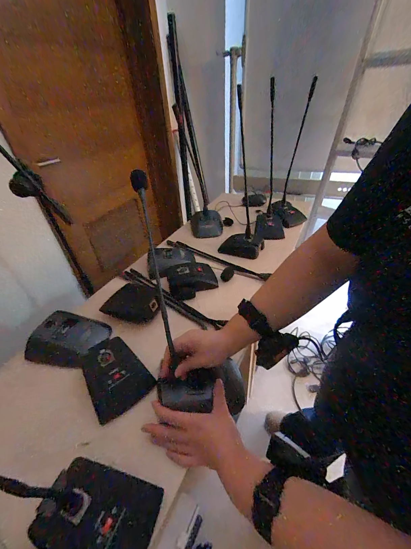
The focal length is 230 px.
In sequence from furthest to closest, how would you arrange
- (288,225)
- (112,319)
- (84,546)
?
1. (288,225)
2. (112,319)
3. (84,546)

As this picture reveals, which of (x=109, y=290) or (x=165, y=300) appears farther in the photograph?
(x=109, y=290)

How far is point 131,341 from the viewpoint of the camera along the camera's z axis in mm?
527

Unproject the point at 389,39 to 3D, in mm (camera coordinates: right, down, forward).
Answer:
(746, -952, 950)

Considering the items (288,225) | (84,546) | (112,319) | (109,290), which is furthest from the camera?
(288,225)

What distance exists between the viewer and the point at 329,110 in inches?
42.45

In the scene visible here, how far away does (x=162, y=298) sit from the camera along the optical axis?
1.964 ft

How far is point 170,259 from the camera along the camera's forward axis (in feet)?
2.271

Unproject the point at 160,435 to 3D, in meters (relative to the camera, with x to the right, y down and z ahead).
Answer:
(-0.068, 0.244, 0.356)

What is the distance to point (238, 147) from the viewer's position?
151.6cm

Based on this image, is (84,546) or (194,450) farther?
(194,450)

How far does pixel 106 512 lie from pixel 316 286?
41.2cm

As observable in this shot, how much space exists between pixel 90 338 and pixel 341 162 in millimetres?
1413

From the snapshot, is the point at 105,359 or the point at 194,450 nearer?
the point at 194,450

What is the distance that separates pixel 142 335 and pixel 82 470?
254mm

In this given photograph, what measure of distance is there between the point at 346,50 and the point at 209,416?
4.343 feet

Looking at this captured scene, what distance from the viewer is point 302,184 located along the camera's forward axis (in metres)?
1.489

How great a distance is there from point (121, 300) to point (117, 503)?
0.382 meters

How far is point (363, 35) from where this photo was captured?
90.1 centimetres

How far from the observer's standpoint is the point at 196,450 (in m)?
0.339

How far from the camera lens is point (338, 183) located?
1369 millimetres

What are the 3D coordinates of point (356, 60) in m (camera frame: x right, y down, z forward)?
(0.616, -0.870, 0.955)

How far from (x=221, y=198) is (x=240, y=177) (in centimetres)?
56.8
